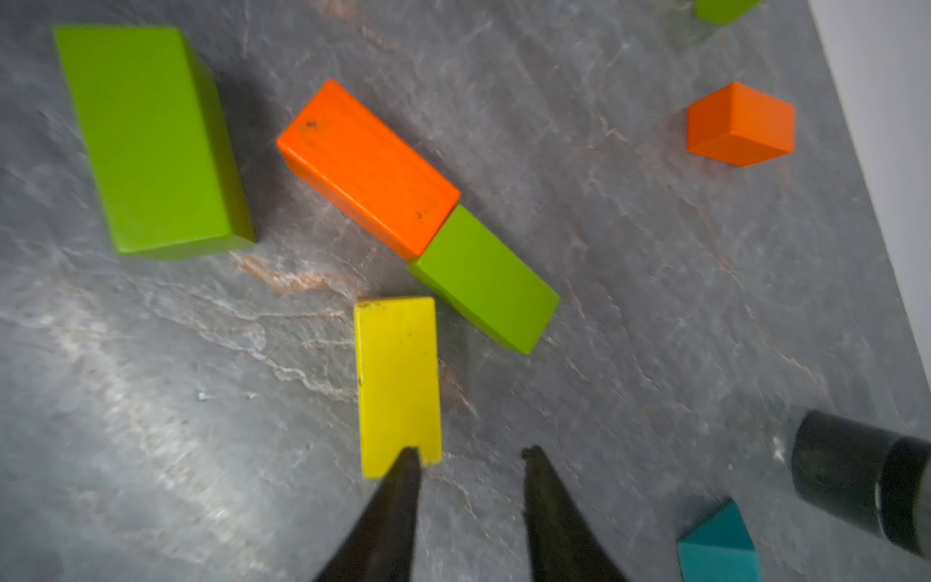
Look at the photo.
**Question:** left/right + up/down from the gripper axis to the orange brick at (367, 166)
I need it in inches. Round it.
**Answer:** left by 1, then up by 3

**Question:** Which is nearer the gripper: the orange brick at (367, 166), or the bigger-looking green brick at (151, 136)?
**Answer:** orange brick

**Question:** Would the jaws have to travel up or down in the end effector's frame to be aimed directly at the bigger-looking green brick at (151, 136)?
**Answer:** up

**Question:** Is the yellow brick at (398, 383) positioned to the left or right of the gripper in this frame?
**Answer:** left

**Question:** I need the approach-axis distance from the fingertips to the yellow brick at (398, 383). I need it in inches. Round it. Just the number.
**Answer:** 1

